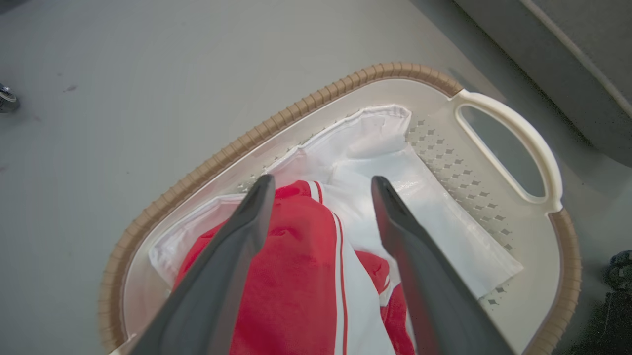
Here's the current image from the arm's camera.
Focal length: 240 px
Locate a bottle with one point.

bottle not found

Where in the image can you see the oval white perforated plastic basket?

(459, 167)

